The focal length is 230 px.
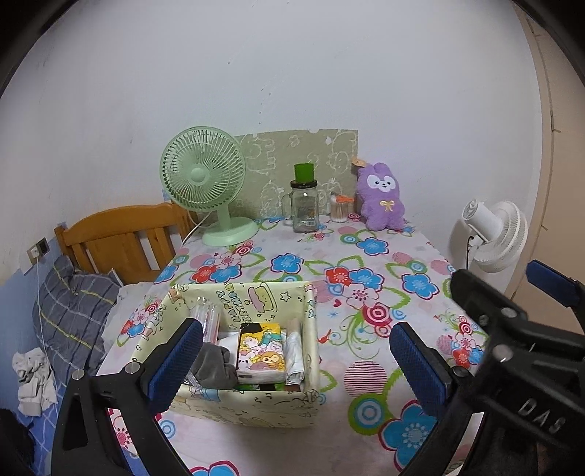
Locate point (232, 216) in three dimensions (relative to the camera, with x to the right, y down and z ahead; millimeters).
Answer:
(-215, -136, 753)

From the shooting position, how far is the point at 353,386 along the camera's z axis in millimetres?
244

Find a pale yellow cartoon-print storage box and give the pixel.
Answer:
(256, 406)

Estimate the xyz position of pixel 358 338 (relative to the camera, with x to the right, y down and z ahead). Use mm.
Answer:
(94, 123, 311)

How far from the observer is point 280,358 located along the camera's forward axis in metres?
0.219

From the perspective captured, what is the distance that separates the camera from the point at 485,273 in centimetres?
91.5

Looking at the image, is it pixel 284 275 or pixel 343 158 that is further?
pixel 343 158

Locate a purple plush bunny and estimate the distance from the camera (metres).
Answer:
(382, 197), 0.593 metres

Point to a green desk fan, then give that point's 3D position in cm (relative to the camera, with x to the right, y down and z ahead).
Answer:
[205, 182], at (-20.4, -16.6, 46.6)

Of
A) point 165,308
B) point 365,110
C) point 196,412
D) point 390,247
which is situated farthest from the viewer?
point 365,110

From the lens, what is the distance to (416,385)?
2.87 inches

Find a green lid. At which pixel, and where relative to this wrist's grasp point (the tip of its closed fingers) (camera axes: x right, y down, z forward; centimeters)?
(304, 173), offset (2.5, -24.8, 42.8)

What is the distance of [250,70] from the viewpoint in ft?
1.651

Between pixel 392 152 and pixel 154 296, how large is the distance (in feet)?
2.606

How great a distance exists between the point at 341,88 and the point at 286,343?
693 millimetres

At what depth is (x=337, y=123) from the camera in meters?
0.601

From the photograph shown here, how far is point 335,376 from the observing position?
10.17 inches

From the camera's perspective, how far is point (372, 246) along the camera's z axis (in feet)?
1.769

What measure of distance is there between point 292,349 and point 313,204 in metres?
0.432

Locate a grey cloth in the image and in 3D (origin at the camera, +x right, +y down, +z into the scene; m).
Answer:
[214,368], at (-0.080, 0.112, 0.194)

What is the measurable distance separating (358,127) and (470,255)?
608mm

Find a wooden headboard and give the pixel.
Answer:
(121,241)

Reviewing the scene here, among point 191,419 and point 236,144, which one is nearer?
point 191,419
